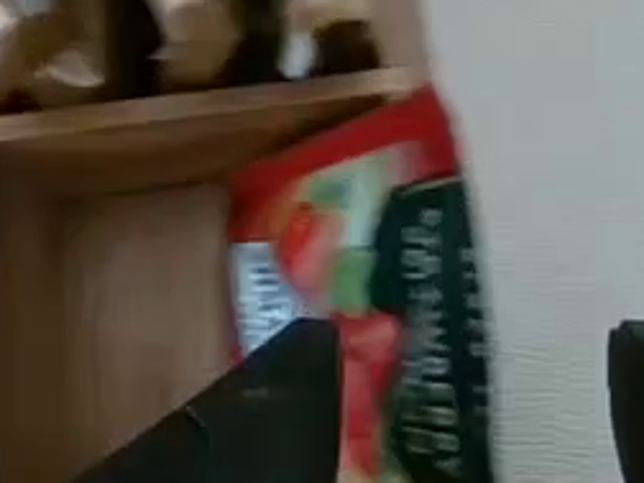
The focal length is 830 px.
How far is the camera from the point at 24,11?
10.5 cm

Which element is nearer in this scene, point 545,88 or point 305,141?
point 305,141

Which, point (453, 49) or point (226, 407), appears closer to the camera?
point (226, 407)

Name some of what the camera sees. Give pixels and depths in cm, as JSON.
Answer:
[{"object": "red tea packet", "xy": [371, 333], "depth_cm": 11.4}]

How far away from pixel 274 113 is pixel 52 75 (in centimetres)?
3.2

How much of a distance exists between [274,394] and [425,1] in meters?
0.13

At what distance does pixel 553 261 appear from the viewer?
17.0 centimetres

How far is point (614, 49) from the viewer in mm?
178

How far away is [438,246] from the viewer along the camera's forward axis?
109 millimetres

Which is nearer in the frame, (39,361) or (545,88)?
(39,361)

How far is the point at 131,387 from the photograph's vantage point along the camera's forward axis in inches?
6.49

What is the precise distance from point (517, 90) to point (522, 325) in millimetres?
51

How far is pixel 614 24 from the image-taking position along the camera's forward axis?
0.18 m

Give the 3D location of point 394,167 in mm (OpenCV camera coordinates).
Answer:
(10, -10, 114)

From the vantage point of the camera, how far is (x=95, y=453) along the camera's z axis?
0.16 meters

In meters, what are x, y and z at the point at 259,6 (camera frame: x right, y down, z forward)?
(-0.008, -0.031, 0.108)

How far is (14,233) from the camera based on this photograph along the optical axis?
0.469ft

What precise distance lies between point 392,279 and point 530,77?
0.09m
